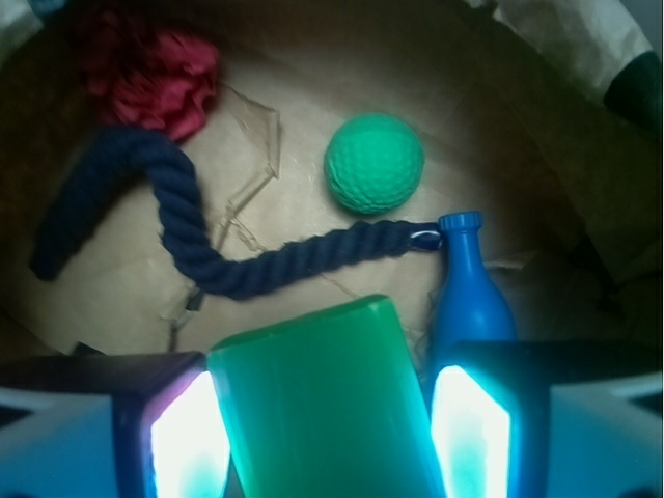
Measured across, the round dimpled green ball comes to 1.6 inches.
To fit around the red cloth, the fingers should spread 1.5 inches.
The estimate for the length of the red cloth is 2.4 inches.
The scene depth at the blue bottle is 5.4 inches.
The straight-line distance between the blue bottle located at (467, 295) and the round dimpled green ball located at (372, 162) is 2.6 inches.
